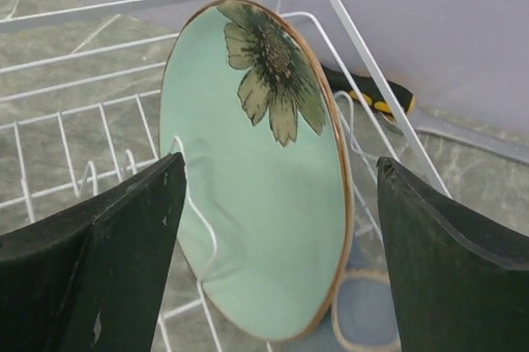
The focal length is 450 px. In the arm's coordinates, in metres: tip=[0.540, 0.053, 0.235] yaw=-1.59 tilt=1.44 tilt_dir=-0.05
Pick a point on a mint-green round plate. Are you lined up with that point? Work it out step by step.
Mint-green round plate: pixel (246, 107)
Spot straight below the gripper: (235, 271)
Error right in the image ≈ -0.005 m, after correcting for the viewing angle (in raw pixels, the point is right of the landing spot)
Error up in the image ≈ 0.080 m
Image right, in the arm's axes = (cos(yaw), sin(yaw)) = (cos(-1.59), sin(-1.59)) = (-0.019, -1.000)
Image up, in the arm's axes = (-sin(yaw), cos(yaw)) = (1.000, -0.019)
Move = error right × image right + error up × image up = -0.005 × (-0.019, -1.000) + 0.080 × (1.000, -0.019) = (0.080, 0.003) m
New position = tip + move = (0.540, 0.053) + (0.080, 0.003) = (0.620, 0.056) m
Distance to move = √(0.080² + 0.003²) = 0.080 m
Lined up (within 0.02 m)? 0.080 ≥ 0.02, so no
